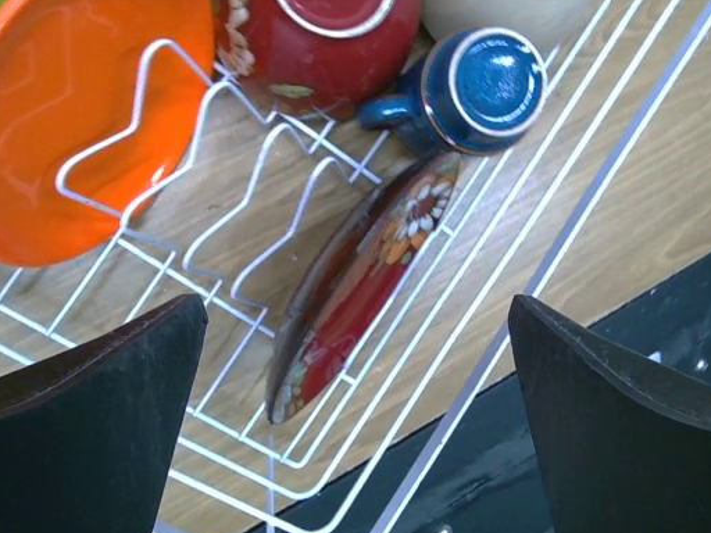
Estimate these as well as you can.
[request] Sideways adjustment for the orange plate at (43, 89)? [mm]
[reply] 121 mm left.
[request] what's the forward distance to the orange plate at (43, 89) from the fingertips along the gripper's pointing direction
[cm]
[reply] Approx. 9.3 cm.
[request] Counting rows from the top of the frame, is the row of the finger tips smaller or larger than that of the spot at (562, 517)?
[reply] Smaller.
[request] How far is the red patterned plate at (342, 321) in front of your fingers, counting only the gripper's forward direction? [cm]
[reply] Approx. 5.9 cm.
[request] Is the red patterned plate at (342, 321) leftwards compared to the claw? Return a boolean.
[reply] True
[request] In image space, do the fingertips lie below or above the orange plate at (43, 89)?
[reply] Below.
